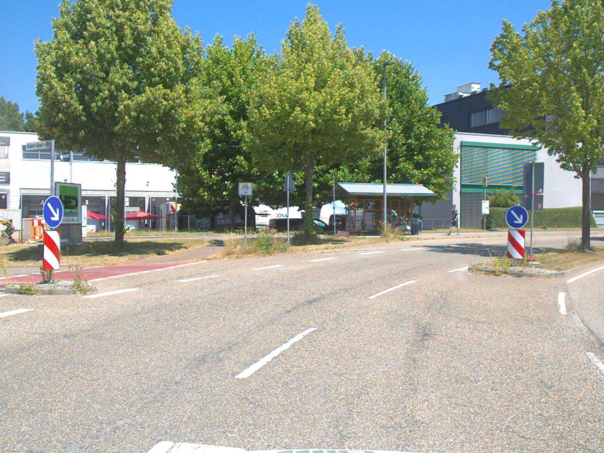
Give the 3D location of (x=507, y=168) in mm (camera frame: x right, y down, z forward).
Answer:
(16077, -4320, 48190)

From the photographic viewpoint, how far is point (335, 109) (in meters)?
23.1

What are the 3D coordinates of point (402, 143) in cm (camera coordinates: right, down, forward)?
(615, -479, 3743)

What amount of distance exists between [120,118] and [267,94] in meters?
5.82

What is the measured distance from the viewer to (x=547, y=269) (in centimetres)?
1633

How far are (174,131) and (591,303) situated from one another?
14.2 meters

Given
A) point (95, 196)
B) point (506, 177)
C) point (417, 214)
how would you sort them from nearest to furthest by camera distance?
point (417, 214)
point (506, 177)
point (95, 196)

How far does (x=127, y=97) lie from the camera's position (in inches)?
774

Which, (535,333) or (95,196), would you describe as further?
(95,196)

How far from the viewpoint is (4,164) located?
5460 cm

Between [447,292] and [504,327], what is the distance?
3696 mm

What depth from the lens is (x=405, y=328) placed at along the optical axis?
8.77 meters

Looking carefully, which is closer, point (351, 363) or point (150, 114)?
point (351, 363)

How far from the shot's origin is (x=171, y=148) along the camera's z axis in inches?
834

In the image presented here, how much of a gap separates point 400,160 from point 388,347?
98.0ft

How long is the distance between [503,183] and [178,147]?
107 ft

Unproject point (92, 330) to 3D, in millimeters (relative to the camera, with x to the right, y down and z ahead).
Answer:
(-2763, 1315, 8088)

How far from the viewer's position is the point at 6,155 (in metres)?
54.7

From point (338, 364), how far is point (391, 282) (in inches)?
306

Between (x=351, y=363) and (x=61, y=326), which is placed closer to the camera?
(x=351, y=363)

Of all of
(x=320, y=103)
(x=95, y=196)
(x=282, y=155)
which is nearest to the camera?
(x=320, y=103)

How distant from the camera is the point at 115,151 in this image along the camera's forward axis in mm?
22443

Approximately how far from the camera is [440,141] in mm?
38466
